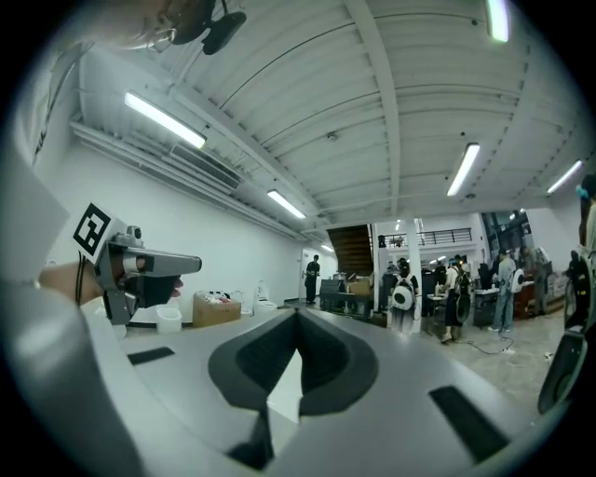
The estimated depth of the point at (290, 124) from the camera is 145.9 cm.
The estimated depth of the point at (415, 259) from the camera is 264.1 cm.
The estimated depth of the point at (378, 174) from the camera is 216.7 cm.
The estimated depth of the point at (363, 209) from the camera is 343.0 cm.
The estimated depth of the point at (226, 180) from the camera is 223.0 cm.
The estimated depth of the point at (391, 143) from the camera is 141.6 cm.
